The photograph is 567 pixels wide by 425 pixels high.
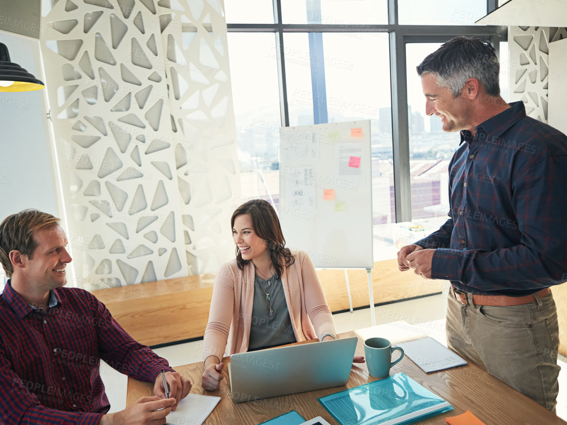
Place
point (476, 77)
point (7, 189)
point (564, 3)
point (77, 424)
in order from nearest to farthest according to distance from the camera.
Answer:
point (77, 424) < point (476, 77) < point (7, 189) < point (564, 3)

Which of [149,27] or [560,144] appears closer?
[560,144]

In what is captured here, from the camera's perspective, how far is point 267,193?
4.27 m

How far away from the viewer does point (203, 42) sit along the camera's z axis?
363 cm

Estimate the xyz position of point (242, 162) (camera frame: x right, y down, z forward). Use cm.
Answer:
(-41, -50, 419)

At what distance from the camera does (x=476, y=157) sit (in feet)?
4.71

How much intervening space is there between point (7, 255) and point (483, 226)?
1605 mm

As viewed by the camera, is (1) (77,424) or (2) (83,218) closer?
(1) (77,424)

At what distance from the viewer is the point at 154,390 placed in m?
1.27

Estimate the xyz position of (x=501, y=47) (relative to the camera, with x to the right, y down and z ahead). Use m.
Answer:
(2.52, -1.90, 4.88)

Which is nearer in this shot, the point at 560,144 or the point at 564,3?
the point at 560,144

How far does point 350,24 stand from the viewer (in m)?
4.25

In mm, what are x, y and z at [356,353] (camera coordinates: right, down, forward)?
(251, 488, 1459)

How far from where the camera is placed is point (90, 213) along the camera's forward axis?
3.52m

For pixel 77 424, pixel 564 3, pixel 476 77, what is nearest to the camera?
pixel 77 424

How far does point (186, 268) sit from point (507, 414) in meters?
3.12

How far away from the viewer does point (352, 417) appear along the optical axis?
1.07m

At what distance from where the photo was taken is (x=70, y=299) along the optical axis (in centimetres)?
151

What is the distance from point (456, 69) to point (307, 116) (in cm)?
295

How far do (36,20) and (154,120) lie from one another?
1094 millimetres

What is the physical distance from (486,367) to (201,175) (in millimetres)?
2869

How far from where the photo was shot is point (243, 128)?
4141 mm

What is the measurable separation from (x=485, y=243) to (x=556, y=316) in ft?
1.07
